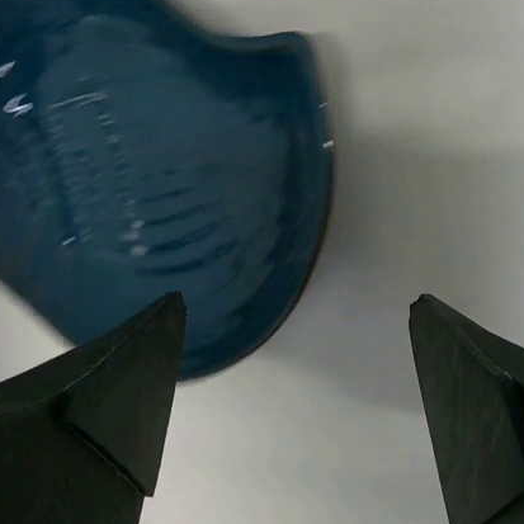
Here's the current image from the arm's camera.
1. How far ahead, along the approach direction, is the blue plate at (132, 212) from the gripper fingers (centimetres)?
4.4 cm in the pointing direction.
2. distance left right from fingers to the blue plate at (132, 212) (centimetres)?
It comes to 6.0 cm to the left.
